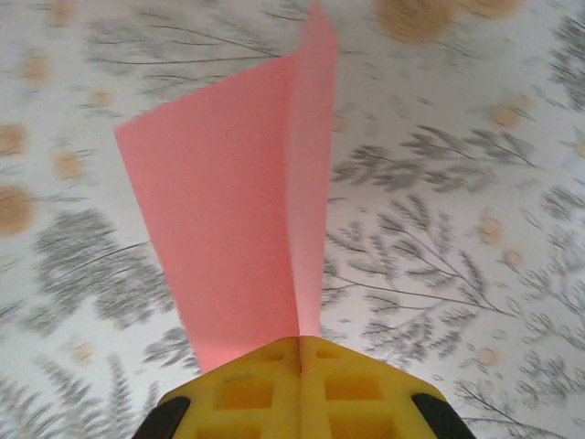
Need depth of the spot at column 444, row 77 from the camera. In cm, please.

Depth: 19.2 cm.

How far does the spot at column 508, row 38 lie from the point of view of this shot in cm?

Depth: 19.1 cm.

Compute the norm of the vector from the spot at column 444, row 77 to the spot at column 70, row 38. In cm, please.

My estimate is 21.0 cm.

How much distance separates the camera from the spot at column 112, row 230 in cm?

19.8 cm or so.

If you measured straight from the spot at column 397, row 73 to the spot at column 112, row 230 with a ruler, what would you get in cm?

Around 17.9 cm, point to point.

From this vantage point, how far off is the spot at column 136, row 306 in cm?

Approximately 19.7 cm.

